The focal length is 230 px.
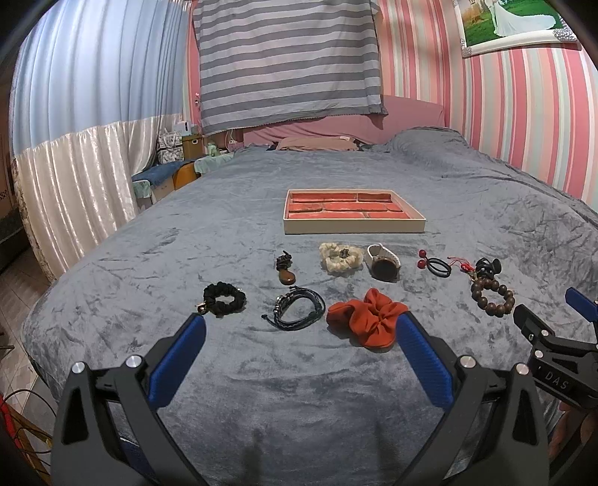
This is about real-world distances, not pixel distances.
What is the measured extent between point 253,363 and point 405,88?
251.1 cm

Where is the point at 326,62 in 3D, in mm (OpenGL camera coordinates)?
(239, 1633, -1577)

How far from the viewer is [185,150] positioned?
198.3 centimetres

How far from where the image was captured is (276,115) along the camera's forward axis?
1.871 m

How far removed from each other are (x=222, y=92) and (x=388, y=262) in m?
2.249

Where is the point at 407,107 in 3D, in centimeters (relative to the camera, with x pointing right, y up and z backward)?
(103.4, 132.5, -174.7)

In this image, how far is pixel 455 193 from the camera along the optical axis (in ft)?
2.405

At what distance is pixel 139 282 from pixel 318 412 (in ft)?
1.237

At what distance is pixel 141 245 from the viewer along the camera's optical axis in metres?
0.479

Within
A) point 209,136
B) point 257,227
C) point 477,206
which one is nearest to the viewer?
point 257,227

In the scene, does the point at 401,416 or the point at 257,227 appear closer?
the point at 401,416

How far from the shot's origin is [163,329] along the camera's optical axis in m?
0.265

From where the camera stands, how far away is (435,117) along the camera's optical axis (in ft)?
5.664

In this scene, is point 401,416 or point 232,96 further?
point 232,96

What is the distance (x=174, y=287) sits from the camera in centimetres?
34.7

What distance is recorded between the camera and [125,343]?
0.774 ft

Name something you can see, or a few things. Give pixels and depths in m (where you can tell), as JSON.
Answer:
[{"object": "pink pillow", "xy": [318, 143], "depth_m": 1.821}, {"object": "orange scrunchie", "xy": [368, 318], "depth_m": 0.241}, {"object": "brown pendant", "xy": [287, 278], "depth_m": 0.364}, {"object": "cream scrunchie", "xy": [342, 258], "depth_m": 0.394}, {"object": "watch", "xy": [384, 262], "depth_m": 0.350}, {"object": "dark cord bracelet", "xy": [296, 312]}]

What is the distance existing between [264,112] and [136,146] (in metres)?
1.239
